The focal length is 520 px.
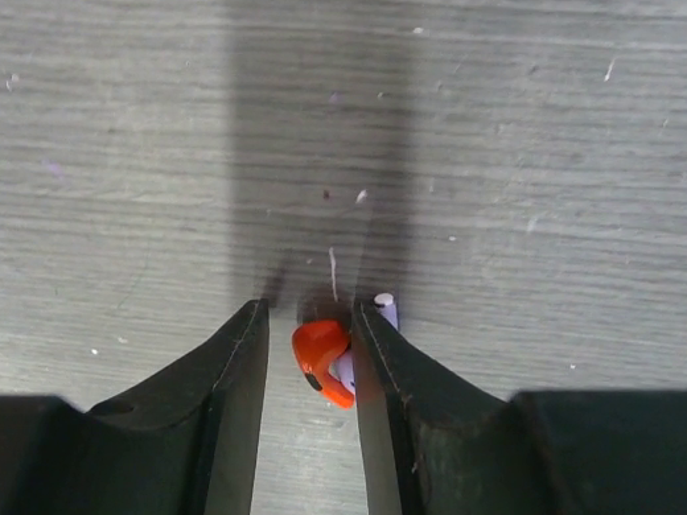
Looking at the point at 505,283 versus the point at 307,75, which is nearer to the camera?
the point at 307,75

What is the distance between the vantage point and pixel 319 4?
113 mm

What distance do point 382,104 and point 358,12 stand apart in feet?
0.069

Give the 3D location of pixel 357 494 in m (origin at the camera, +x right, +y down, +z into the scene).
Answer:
(0.005, 0.086, 0.189)

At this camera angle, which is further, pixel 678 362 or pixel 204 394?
pixel 678 362

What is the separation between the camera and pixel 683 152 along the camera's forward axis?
0.123m

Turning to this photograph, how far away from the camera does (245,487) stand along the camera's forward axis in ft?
0.323

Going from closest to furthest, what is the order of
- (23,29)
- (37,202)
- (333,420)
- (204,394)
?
(204,394)
(23,29)
(37,202)
(333,420)

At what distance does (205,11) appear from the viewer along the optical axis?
11.5 cm

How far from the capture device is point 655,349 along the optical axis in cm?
15.0

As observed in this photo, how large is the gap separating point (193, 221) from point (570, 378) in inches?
4.67

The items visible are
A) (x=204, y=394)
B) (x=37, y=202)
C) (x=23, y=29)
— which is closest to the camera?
(x=204, y=394)

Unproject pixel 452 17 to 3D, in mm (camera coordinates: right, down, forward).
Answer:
(24, -52, 113)

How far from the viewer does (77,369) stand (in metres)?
0.170

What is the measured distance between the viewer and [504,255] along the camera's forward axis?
0.456 feet

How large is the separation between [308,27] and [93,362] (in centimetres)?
12.6

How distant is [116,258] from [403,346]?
0.298 ft

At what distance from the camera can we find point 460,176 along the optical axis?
5.10 inches

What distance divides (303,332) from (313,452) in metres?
0.055

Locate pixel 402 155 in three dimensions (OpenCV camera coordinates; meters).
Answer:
(0.014, -0.025, 0.128)

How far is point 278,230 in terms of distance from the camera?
0.140 metres

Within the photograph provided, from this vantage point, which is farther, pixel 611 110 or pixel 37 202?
pixel 37 202
